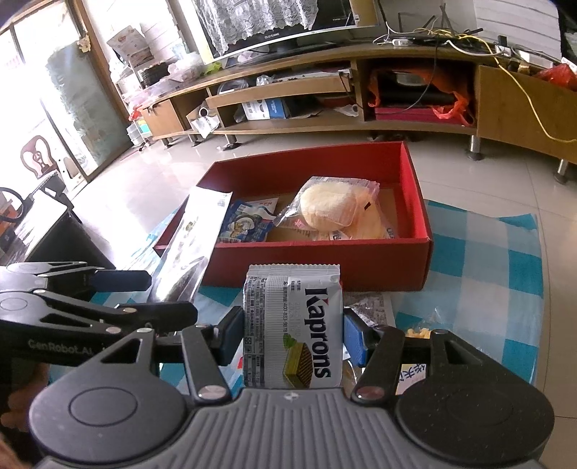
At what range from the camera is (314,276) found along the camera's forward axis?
140mm

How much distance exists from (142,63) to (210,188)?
6.199 feet

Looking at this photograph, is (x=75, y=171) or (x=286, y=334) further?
(x=75, y=171)

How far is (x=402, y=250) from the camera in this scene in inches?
7.98

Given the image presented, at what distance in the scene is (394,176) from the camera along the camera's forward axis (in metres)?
0.343

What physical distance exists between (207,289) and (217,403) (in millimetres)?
271

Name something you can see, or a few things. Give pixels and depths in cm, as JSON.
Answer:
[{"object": "wafer pack", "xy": [293, 326], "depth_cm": 13.2}, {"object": "round pale bun", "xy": [329, 206], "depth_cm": 26.6}, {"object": "blue-and-white checked cloth", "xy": [479, 259], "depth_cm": 23.6}]

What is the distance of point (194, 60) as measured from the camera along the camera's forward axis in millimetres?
1197

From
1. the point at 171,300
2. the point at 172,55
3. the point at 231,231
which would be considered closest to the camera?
the point at 171,300

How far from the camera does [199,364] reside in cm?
6.8

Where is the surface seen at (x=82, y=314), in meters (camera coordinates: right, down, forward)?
(-0.104, 0.032, 0.102)

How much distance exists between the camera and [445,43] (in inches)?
21.47

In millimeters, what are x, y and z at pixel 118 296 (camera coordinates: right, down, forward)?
(-266, 71, 351)

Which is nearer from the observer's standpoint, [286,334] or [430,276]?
[286,334]

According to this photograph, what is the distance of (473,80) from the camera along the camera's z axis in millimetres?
606

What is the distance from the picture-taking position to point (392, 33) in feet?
2.078

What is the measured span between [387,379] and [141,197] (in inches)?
60.86

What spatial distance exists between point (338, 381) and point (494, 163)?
3.250 feet
